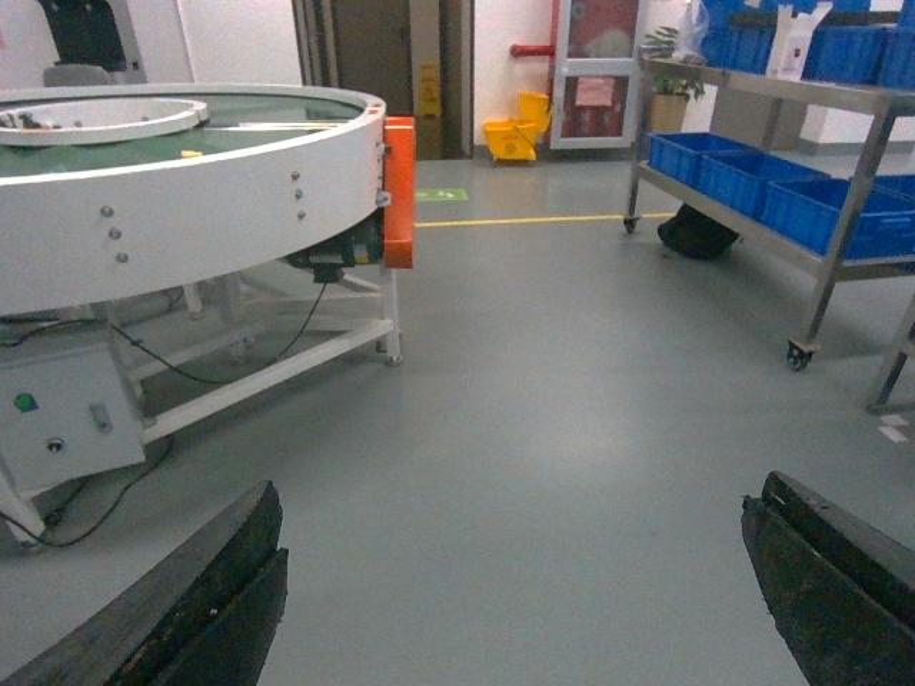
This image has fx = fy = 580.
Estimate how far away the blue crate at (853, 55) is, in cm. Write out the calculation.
Physical size ≈ 24.4 cm
Opposite edges: (808, 55), (881, 55)
Size in the image = 881 - 808 = 73 px
Depth = focal length · physical size / size in the image = 580 · 24.4 / 73 = 193.9 cm
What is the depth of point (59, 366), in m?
1.187
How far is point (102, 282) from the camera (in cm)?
108.8
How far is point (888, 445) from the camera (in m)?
1.710
